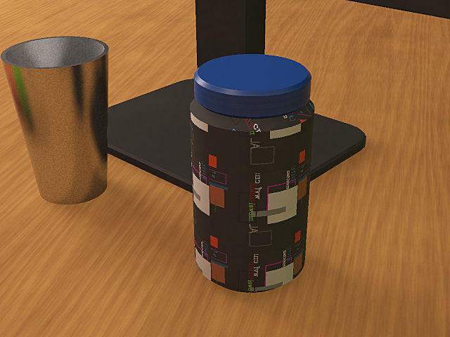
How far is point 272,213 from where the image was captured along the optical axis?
0.35 meters

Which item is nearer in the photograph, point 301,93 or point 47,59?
point 301,93

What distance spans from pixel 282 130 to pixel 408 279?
134 mm

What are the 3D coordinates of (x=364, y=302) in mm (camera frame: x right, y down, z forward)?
(80, 77, 372)

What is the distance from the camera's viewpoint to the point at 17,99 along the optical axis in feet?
1.42

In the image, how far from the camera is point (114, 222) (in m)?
0.45

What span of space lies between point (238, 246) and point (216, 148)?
0.06 m

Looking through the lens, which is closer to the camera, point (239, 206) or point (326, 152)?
point (239, 206)

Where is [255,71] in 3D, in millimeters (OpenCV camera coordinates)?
(16, -52, 344)

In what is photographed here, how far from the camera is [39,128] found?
1.430 ft

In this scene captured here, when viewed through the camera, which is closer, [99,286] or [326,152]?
[99,286]

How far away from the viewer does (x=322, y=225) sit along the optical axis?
0.44m

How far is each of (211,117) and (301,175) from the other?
59 mm

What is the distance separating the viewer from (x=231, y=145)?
33.0 centimetres

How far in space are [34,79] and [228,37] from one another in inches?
6.83

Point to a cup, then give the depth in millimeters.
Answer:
[62,113], 429 millimeters

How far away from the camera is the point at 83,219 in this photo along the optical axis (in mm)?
452

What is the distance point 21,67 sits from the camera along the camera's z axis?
413 mm
